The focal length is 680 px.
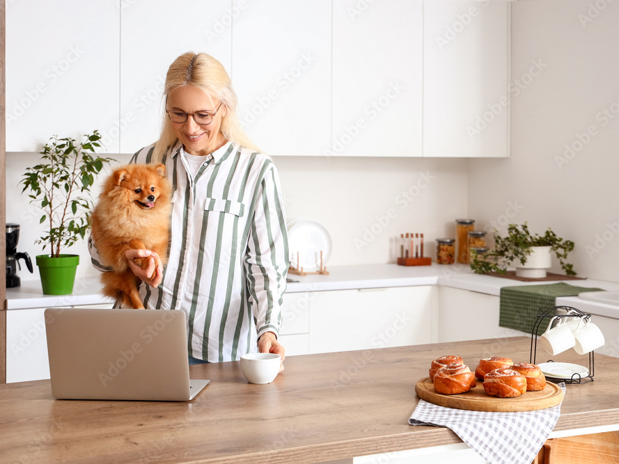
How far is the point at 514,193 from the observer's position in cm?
364

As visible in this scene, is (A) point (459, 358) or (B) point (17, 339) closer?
(A) point (459, 358)

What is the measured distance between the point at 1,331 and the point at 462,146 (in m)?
2.38

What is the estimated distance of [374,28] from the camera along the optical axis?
3.36 metres

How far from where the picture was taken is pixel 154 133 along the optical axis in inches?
119

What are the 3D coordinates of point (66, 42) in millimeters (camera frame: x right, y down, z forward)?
(-1017, -793, 2841)

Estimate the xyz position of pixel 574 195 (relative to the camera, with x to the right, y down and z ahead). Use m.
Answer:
(1.27, -0.17, 3.24)

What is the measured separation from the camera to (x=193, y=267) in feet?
5.49

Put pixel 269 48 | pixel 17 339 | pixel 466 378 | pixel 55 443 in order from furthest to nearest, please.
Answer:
1. pixel 269 48
2. pixel 17 339
3. pixel 466 378
4. pixel 55 443

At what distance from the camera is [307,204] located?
3.69 meters

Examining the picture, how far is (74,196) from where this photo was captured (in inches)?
126

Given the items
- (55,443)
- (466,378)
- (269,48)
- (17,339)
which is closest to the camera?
(55,443)

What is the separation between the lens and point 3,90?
8.47ft

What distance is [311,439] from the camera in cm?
111

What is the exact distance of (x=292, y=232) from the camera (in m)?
3.44

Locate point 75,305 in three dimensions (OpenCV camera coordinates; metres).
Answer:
(-0.95, 0.30, 2.75)

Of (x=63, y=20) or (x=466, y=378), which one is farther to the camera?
(x=63, y=20)

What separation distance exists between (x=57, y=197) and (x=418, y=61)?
6.23 ft

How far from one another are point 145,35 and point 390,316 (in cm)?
171

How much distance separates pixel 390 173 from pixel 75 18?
1.85m

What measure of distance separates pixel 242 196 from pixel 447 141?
2.11 m

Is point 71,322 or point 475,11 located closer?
point 71,322

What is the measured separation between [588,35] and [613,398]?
2.27 meters
